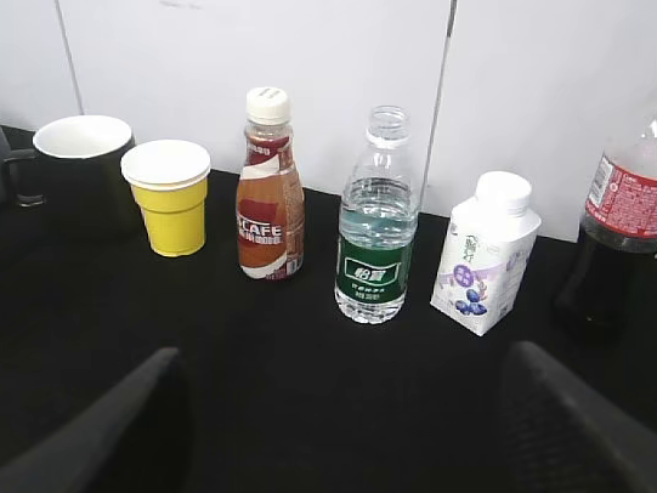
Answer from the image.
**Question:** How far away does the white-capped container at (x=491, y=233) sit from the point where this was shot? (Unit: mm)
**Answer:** Approx. 427 mm.

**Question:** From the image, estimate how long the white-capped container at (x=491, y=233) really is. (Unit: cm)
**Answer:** Approx. 12 cm.

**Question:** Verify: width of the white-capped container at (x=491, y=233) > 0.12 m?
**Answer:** No.

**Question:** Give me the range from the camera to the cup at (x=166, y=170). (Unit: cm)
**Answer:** Approx. 49 cm.

